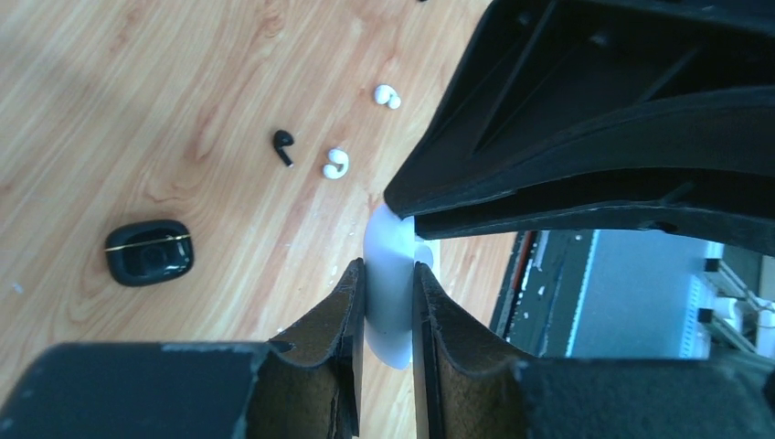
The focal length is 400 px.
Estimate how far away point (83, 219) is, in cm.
26.9
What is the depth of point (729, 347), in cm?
81.9
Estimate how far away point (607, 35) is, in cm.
9.7
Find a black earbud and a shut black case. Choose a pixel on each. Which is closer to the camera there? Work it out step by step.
Black earbud: pixel (281, 138), depth ≈ 33.6 cm
Shut black case: pixel (148, 251), depth ≈ 26.9 cm
Depths: 26.9 < 33.6
Closer to the camera: shut black case
